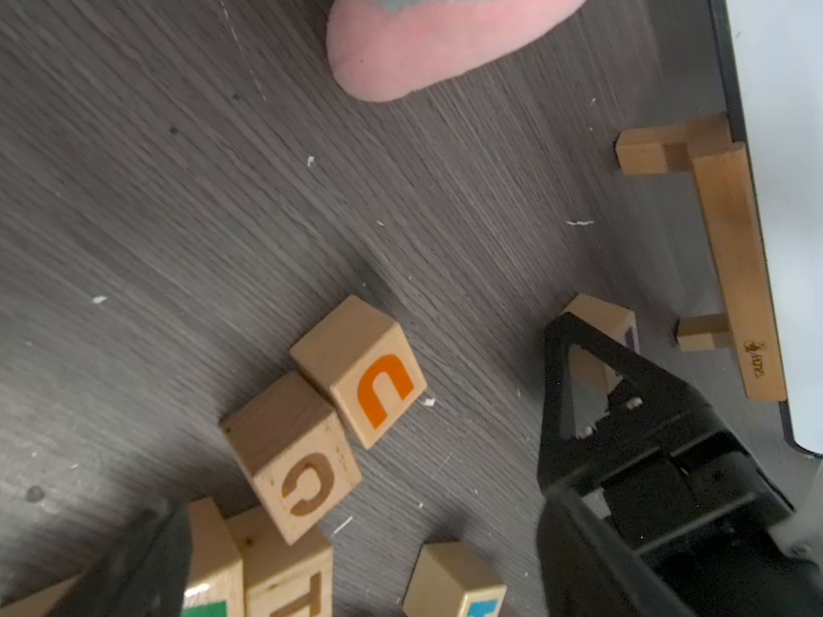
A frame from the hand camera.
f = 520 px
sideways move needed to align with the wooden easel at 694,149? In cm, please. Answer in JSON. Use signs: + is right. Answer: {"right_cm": 15.0}
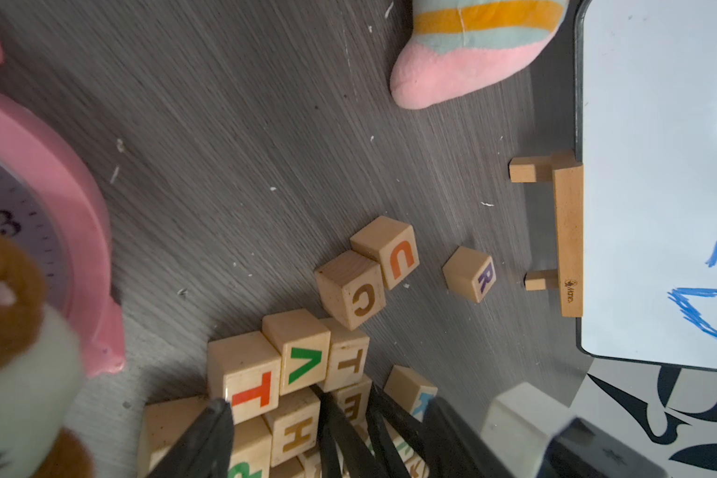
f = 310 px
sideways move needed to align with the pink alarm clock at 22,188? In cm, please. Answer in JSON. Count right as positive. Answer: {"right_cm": -8.7}
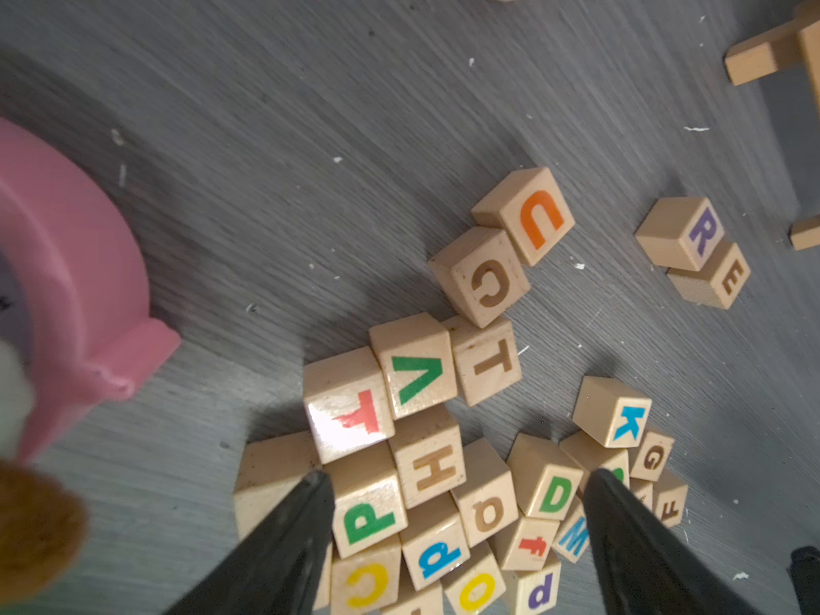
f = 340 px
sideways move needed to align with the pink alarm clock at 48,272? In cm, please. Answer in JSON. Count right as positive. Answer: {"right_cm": -9.7}
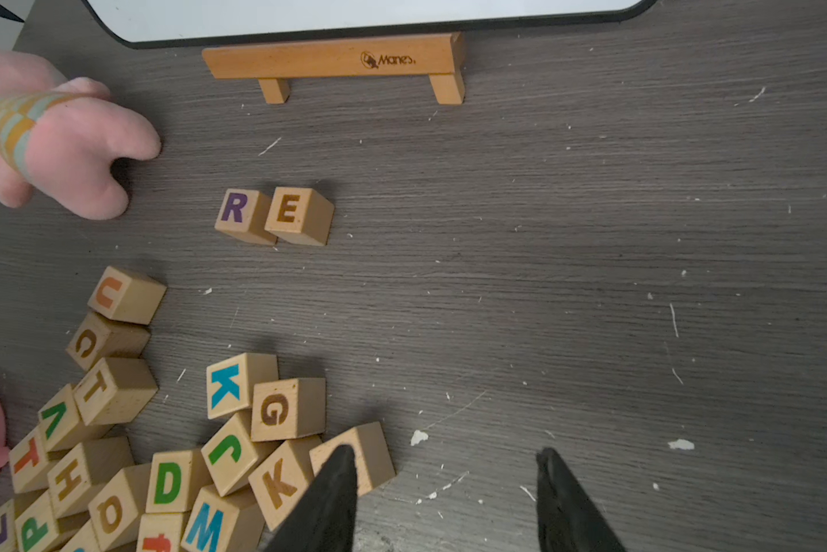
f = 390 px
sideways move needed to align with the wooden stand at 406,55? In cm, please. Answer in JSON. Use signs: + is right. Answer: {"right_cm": -3.5}
